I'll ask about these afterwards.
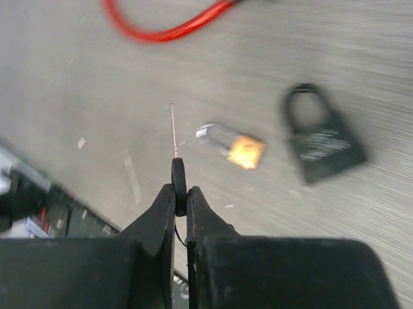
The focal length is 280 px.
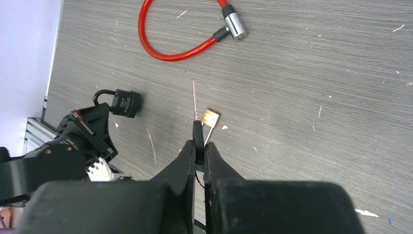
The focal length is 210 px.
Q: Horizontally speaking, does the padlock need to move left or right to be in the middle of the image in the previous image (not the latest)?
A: Left.
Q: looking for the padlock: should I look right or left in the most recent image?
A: Left.
